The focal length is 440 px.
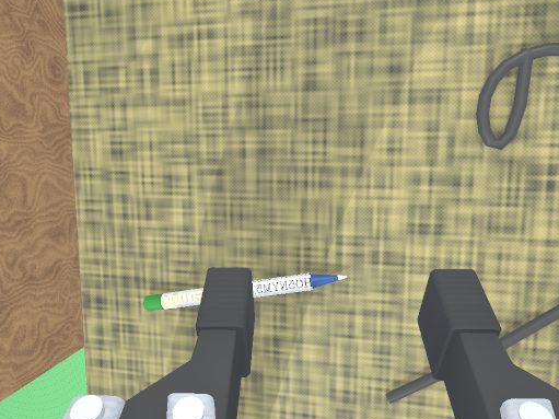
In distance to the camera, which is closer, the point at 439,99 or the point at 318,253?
the point at 439,99

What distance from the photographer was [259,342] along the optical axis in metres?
0.280

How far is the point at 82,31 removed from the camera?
0.918ft

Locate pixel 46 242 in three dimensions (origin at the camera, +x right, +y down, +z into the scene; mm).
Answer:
(-294, 42, 552)

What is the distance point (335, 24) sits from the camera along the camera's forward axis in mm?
246

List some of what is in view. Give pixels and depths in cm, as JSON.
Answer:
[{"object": "pen", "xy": [258, 290], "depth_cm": 26.4}]

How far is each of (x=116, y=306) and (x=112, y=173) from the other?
91mm

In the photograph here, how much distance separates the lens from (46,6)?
543mm

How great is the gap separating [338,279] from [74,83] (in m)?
0.210

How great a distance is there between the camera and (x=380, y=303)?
10.22 inches

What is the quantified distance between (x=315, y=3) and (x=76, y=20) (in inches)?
6.04

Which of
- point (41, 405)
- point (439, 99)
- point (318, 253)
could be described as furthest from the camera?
point (41, 405)

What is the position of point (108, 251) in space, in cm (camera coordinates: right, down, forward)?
(-11.5, 2.8, 29.5)

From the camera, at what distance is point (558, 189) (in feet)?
0.760

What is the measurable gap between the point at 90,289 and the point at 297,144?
0.175 metres

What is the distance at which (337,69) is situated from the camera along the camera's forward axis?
0.816 ft

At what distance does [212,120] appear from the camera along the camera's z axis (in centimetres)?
26.8
